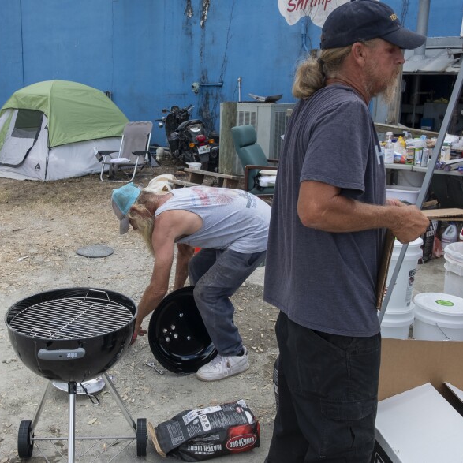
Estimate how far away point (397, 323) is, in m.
3.633
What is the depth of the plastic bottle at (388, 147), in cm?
661.7
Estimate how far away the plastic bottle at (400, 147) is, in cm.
655.9
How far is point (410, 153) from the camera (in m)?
6.539
